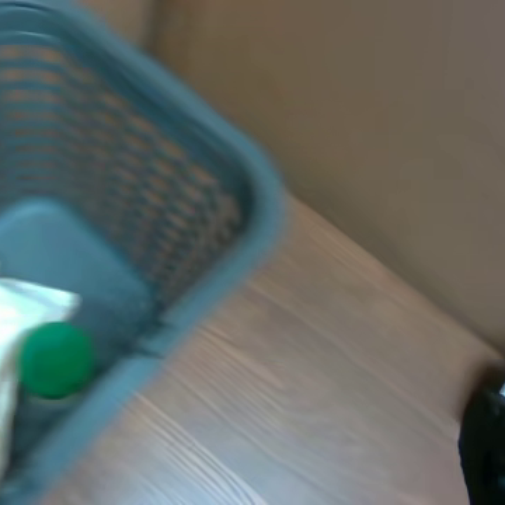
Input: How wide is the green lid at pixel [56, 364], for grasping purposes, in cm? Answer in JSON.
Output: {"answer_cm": 6.2}
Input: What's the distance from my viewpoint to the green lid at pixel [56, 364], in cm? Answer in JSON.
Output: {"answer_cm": 39.9}
